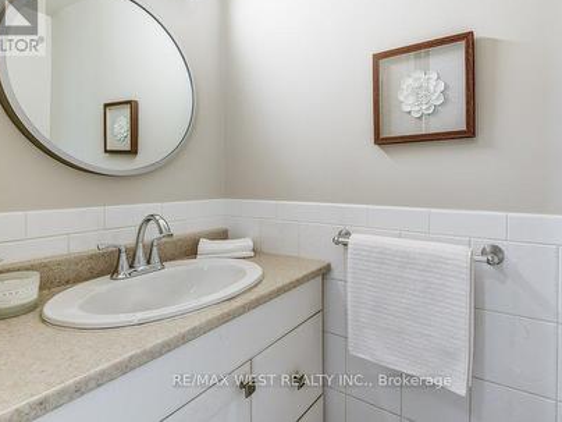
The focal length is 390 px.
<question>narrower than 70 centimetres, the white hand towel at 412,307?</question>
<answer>Yes</answer>
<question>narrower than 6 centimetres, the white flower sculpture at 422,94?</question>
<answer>No</answer>
